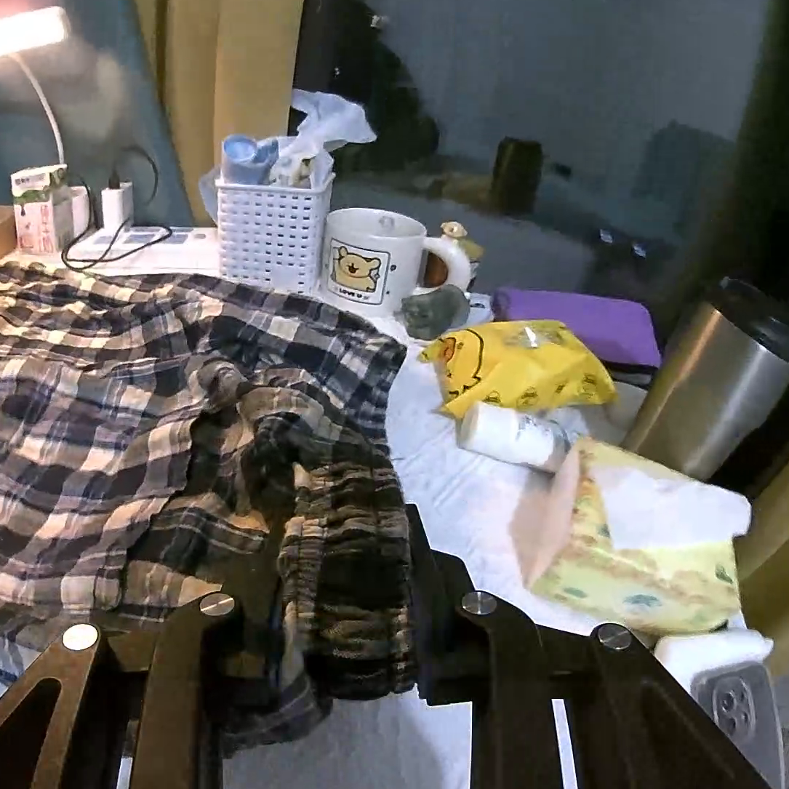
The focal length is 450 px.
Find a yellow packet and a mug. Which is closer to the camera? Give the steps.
Yellow packet: pixel (526, 365), depth ≈ 28.7 cm
Mug: pixel (372, 250), depth ≈ 37.5 cm
Depths: 28.7 < 37.5
Closer: yellow packet
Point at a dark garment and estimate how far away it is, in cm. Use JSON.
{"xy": [69, 447], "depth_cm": 21.7}
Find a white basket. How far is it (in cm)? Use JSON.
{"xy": [267, 227], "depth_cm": 37.3}
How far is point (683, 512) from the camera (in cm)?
18.2
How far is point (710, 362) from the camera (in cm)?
19.8
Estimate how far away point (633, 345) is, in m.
0.398
